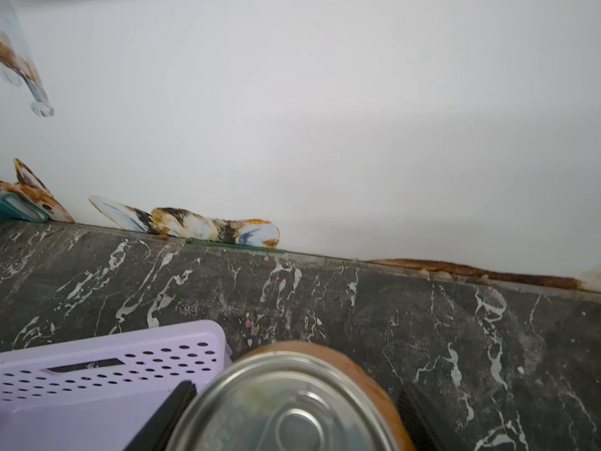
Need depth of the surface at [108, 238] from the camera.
42.0 centimeters.

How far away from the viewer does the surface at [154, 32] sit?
23.1 centimeters.

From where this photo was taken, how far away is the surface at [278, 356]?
7.8 centimeters.

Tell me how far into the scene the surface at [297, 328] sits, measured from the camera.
29.4 centimeters.

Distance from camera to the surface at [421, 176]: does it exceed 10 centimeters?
Yes.

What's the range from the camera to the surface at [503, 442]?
21.6 centimeters.

